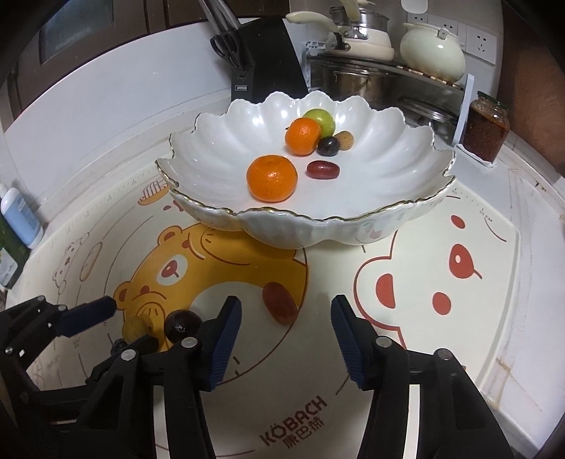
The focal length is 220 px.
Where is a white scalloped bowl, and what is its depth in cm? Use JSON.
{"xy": [406, 212], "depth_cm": 10.2}
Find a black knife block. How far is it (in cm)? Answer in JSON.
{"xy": [263, 67], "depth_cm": 31.2}
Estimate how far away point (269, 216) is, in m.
0.10
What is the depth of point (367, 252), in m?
0.17
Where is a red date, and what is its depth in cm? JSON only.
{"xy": [280, 308], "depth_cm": 13.3}
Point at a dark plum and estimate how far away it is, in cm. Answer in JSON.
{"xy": [183, 325], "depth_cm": 11.7}
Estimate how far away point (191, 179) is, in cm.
18.2
